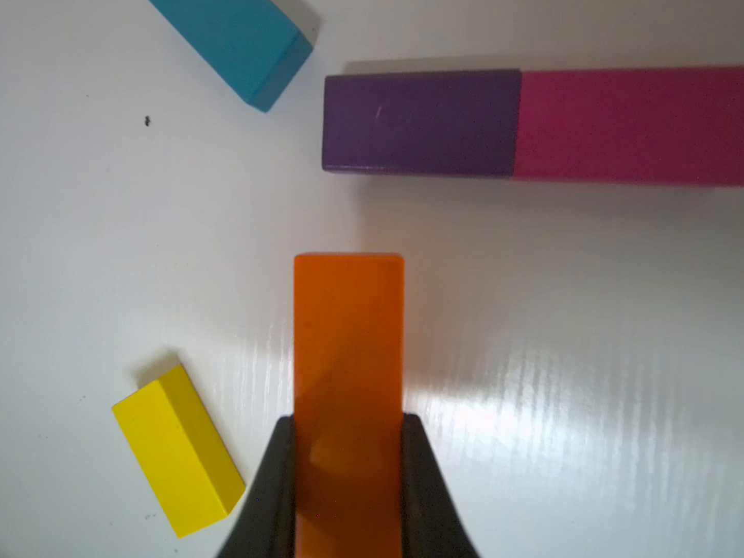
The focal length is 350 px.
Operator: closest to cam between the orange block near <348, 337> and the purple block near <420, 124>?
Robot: the orange block
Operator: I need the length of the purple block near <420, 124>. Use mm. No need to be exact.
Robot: about 60 mm
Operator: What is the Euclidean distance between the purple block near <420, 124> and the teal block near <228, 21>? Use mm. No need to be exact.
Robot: about 78 mm
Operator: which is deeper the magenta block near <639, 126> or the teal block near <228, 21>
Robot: the teal block
